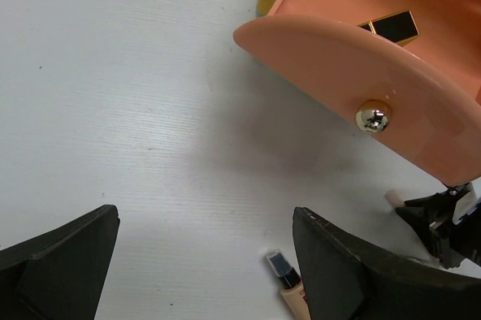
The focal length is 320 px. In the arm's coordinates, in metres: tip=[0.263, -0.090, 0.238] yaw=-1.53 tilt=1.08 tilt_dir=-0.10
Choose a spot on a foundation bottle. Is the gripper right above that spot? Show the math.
Foundation bottle: pixel (292, 292)
Where the gripper would land: (161, 226)
Offset right in the image ≈ 0.145 m
Offset up in the image ≈ -0.073 m
Image right, in the arm's axes = (cos(yaw), sin(yaw)) = (cos(-1.53), sin(-1.53)) = (0.041, -0.999)
Image up, in the arm's axes = (-sin(yaw), cos(yaw)) = (0.999, 0.041)
Move = offset right × image right + offset up × image up = 0.145 × (0.041, -0.999) + (-0.073) × (0.999, 0.041) = (-0.067, -0.148) m
Target = tip + move = (0.263, -0.090) + (-0.067, -0.148) = (0.196, -0.238) m
Distance to move = √((-0.067)² + (-0.148)²) = 0.162 m
Lined up (within 0.02 m)? 0.162 ≥ 0.02, so no
